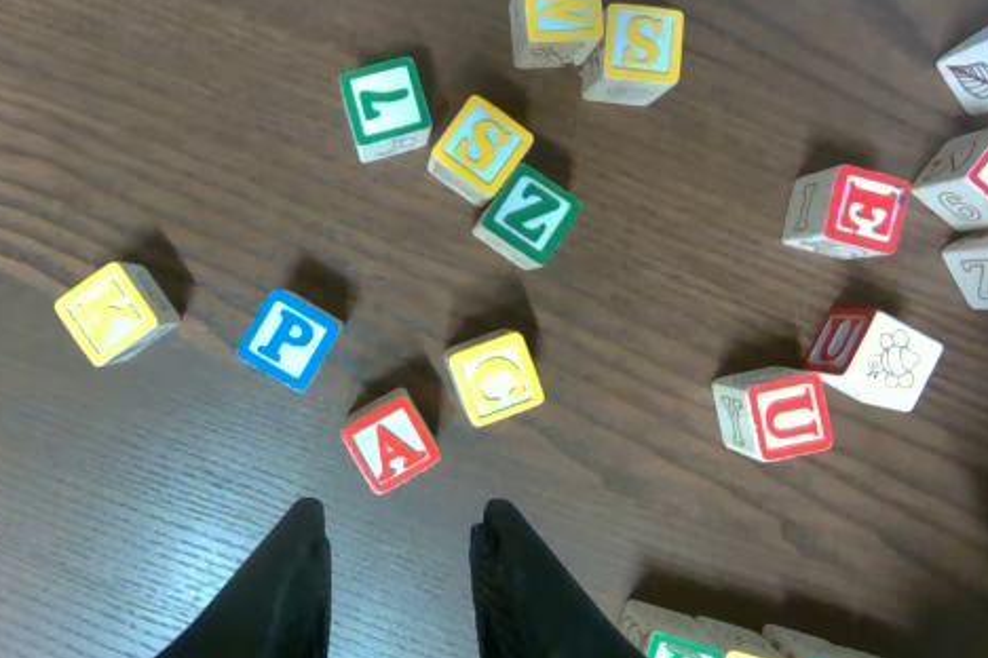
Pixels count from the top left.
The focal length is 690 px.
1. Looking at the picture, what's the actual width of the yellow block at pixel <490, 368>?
3.2 cm
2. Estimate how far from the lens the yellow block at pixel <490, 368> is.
26.4 cm
